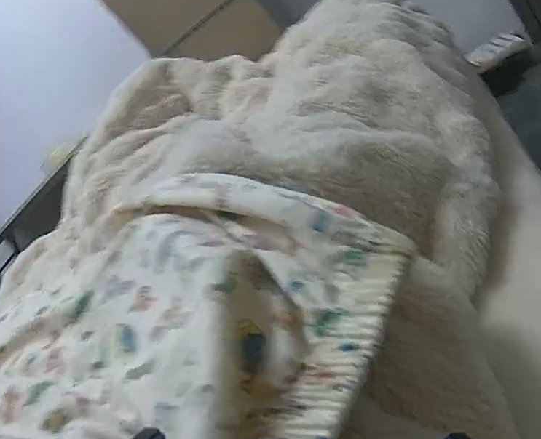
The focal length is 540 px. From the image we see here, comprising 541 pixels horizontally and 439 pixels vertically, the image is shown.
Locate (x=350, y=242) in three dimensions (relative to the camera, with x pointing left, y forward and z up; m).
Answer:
(-0.031, 0.213, -0.009)

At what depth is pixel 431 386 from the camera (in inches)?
7.70

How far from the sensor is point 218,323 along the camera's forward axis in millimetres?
180

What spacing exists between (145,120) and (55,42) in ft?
5.99

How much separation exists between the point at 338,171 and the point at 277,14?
176.0 cm

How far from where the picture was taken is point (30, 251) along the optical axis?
149.0 centimetres

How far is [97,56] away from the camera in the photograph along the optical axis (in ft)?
7.16

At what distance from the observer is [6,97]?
2.34 m

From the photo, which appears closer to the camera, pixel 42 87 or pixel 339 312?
pixel 339 312

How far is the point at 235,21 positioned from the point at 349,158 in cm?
141.5

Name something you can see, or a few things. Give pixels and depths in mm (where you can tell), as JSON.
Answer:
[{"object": "blanket", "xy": [358, 117]}, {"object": "garment", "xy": [111, 364], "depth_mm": 237}, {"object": "ribbed elastic waistband", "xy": [344, 349], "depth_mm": 181}]

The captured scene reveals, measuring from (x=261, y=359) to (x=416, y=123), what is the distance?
31.2 cm

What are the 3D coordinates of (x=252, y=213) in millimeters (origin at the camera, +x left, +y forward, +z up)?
(8, 246, 3)

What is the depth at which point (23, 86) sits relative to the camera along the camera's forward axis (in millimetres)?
2297

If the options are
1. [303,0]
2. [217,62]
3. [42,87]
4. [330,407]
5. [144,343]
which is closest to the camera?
[330,407]

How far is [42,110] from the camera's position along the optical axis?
2348 millimetres

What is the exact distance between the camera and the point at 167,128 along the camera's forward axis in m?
0.63

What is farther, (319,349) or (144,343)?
(144,343)
